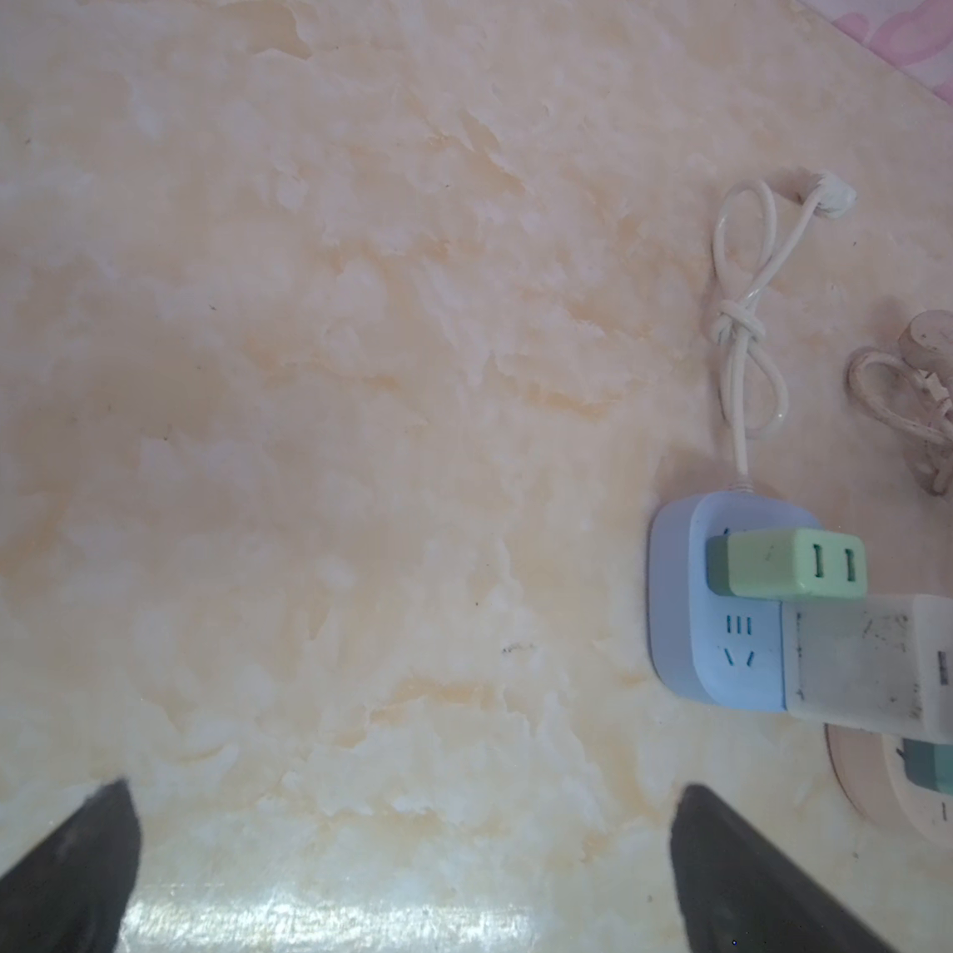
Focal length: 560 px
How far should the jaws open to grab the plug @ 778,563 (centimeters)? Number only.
2.7
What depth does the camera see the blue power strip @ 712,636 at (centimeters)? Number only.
25.9
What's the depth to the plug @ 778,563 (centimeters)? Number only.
22.8
